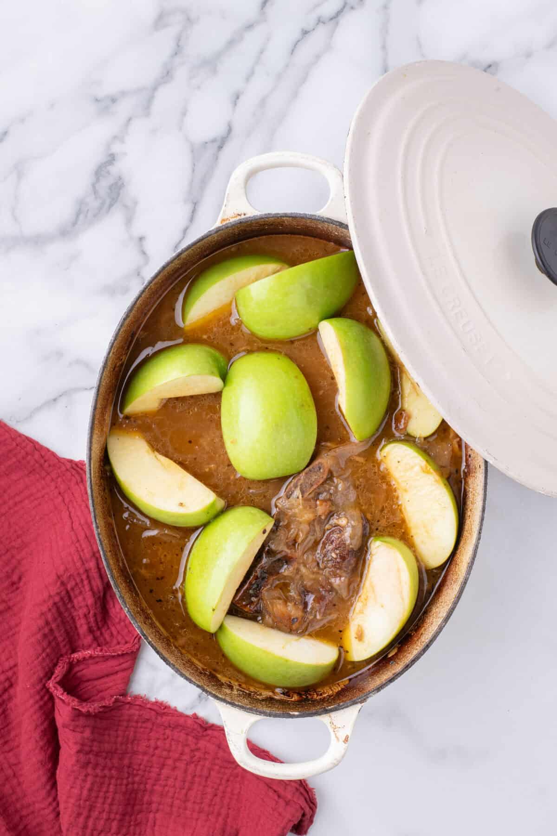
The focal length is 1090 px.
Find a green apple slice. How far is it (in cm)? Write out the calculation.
Position in the image: (423, 500)
Endpoints: (401, 441), (444, 560)
Size in pixels = √((444 − 401)² + (560 − 441)²) = 127 px
Physical size ≈ 7.7 cm
Depth = focal length × physical size ÷ size in pixels = 1090 × 7.7 ÷ 127 = 66.1 cm
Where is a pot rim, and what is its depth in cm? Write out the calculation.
Position in the image: (94, 513)
Endpoints: (170, 258), (328, 710)
Size in pixels = √((328 − 170)² + (710 − 258)²) = 479 px
Physical size ≈ 27.9 cm
Depth = focal length × physical size ÷ size in pixels = 1090 × 27.9 ÷ 479 = 63.5 cm
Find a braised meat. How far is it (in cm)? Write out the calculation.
Position in the image: (309, 549)
Endpoints: (282, 630), (349, 444)
Size in pixels = √((349 − 282)² + (630 − 444)²) = 198 px
Physical size ≈ 12.0 cm
Depth = focal length × physical size ÷ size in pixels = 1090 × 12.0 ÷ 198 = 66.1 cm
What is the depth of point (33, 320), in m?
0.716
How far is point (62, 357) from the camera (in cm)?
71.6
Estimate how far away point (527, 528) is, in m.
0.715
